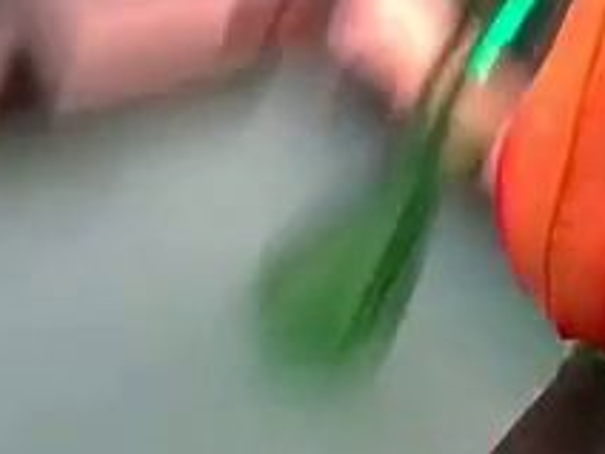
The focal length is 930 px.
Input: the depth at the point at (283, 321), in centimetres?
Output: Roughly 40 centimetres from the viewpoint.
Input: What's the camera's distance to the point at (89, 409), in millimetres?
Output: That's 346 millimetres.
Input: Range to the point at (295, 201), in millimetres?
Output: Looks like 465 millimetres.
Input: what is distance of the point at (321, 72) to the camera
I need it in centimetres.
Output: Around 54 centimetres.
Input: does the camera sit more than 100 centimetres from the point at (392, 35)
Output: no
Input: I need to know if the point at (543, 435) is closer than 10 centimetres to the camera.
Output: yes
